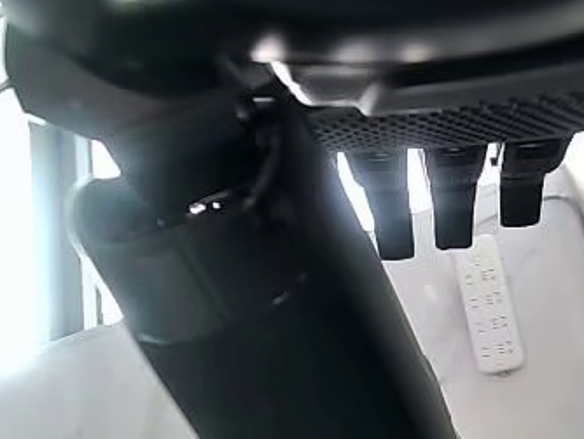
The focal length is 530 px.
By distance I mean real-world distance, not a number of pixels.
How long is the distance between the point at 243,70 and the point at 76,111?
1.7 centimetres

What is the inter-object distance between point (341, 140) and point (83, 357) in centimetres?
109.8

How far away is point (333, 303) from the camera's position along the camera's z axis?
63mm

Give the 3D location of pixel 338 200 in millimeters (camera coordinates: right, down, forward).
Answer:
(6, -2, 66)

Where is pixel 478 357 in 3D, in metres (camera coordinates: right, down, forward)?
(0.272, 0.202, 0.726)

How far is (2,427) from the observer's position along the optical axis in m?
1.105

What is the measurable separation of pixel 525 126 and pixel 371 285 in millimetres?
43

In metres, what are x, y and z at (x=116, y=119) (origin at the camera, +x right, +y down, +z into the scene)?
(-0.017, -0.009, 0.059)

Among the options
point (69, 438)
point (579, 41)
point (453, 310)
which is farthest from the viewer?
point (69, 438)

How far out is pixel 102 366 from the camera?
1.048m

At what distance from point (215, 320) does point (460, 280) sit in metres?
0.773

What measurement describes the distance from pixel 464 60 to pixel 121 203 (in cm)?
3.9

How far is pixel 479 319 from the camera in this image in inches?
29.36

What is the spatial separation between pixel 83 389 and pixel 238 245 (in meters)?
1.108

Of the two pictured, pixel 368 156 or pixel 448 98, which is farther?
pixel 368 156

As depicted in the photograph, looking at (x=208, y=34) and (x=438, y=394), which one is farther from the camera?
(x=438, y=394)

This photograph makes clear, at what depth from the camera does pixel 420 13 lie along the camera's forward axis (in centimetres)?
4.8

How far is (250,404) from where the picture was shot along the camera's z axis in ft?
0.212

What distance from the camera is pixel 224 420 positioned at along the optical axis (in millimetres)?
66

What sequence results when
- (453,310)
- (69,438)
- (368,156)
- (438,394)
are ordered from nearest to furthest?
(438,394) < (368,156) < (453,310) < (69,438)

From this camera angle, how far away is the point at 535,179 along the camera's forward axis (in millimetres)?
147

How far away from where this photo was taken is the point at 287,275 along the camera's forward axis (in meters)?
0.062

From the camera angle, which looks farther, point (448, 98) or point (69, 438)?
point (69, 438)
